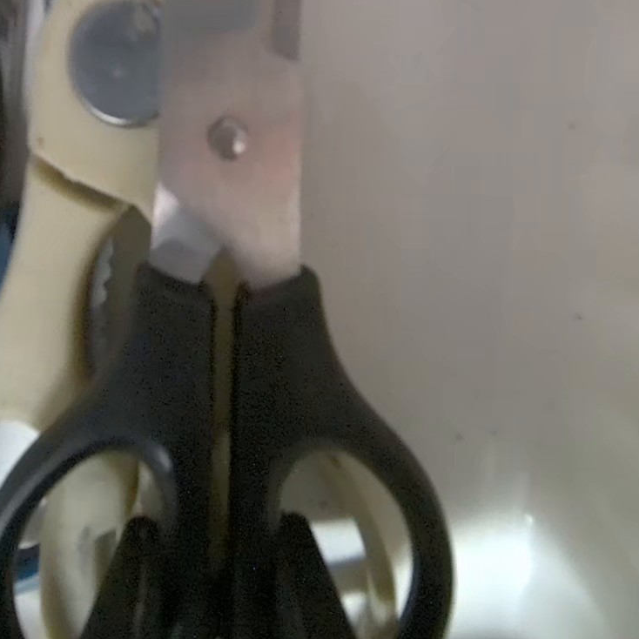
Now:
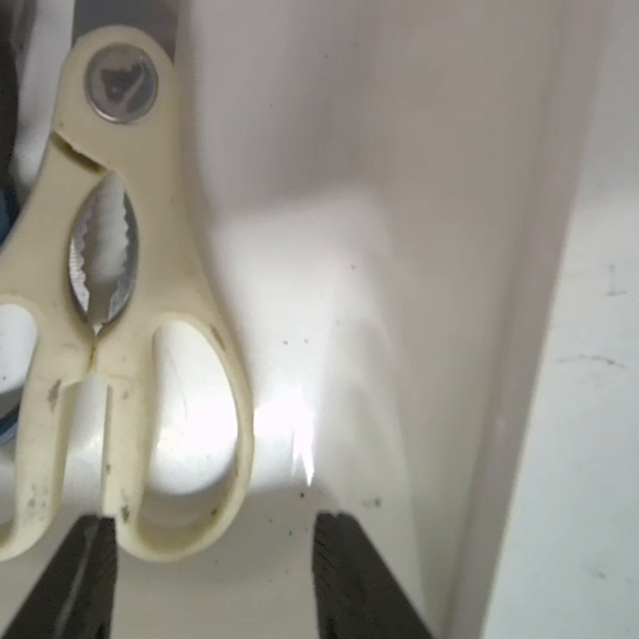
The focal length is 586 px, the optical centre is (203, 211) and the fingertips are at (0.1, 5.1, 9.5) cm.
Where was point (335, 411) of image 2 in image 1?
[559, 548]
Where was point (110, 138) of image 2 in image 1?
[120, 153]
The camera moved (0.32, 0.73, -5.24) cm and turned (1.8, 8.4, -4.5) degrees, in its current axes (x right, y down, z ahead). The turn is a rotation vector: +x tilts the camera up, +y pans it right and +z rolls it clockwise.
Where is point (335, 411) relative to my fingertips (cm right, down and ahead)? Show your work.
Same point in image 1: (559, 548)
Lens distortion: small
Corrected for the turn = (559, 548) rotated by (-1.8, -8.4, 4.5) degrees = (430, 570)
Shift in y = 570 - 411 = 159 px
Pixels from centre = 570 - 211 = 359 px
Depth = (focal length · move down - pixels from centre · move ahead) / shift = (586 · 0.73 - 359 · (-5.24)) / 159 = (427.78 - (-1881.16)) / 159 = 2308.94 / 159 = 14.5 cm
Right of the camera ≈ 3.3 cm
Down from the camera ≈ 4.6 cm
Offset = (right, down, depth) - fingertips = (3.3, 4.6, 14.5) - (0.1, 5.1, 9.5) = (3.2, -0.5, 5.0) cm
Between the fingers? no
